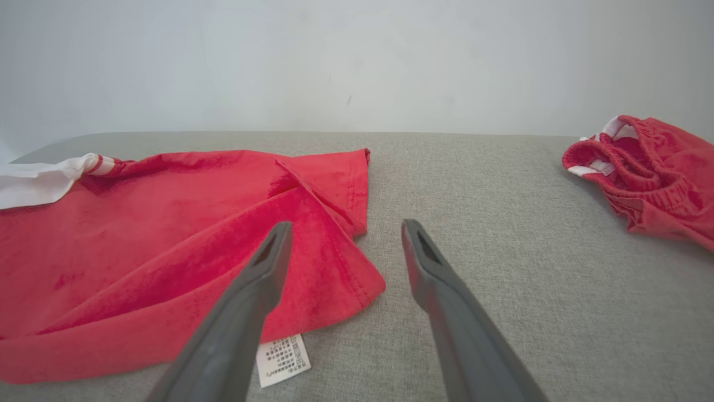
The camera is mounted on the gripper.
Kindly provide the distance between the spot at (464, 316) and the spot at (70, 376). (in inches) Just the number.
8.3
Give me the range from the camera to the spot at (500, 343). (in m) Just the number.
0.060
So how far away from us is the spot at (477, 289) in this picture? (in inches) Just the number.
6.6
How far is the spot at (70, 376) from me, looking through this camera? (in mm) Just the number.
144
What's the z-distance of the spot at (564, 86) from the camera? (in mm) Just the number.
445
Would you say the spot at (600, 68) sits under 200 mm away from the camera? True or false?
False
